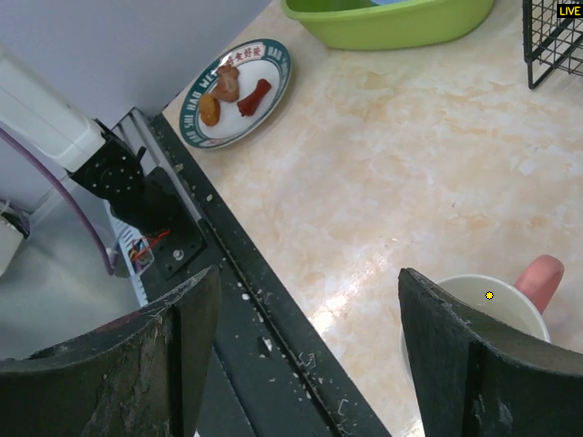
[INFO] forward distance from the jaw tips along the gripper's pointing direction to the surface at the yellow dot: 3.7 cm.
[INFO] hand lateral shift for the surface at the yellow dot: 10.6 cm to the right.
